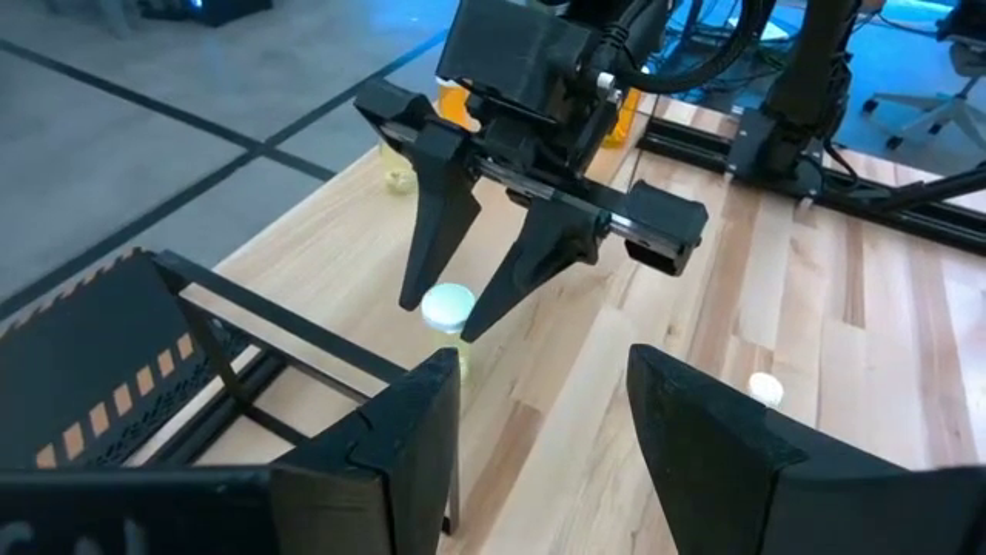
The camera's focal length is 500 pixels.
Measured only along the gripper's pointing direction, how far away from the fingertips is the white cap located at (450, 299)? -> roughly 13.0 cm
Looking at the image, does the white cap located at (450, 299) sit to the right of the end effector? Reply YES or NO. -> NO
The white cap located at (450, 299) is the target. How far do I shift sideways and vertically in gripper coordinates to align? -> 3.4 cm to the left, 3.6 cm down
